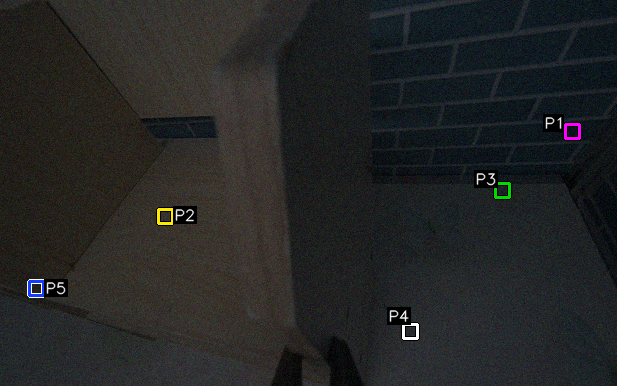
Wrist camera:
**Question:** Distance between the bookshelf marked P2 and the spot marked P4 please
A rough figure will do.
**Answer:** 33 centimetres or so.

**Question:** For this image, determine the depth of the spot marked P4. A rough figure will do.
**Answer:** Close to 33 centimetres.

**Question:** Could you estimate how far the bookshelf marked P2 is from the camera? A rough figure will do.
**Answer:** Roughly 20 centimetres.

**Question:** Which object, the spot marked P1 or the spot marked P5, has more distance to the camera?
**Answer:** The spot marked P1, I'd say.

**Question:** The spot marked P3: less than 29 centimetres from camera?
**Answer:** No

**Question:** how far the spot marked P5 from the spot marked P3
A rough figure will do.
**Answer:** 59 centimetres

